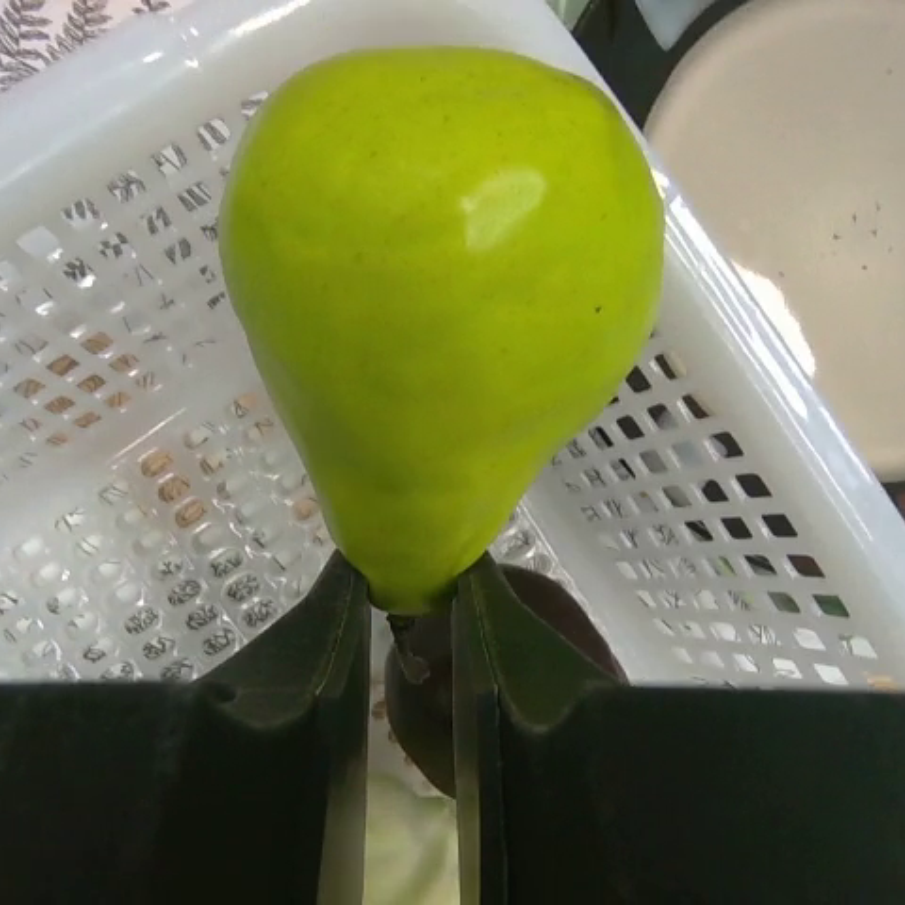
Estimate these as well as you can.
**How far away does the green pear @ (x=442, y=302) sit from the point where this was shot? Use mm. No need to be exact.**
roughly 86 mm

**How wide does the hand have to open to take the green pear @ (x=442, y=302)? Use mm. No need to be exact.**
roughly 59 mm

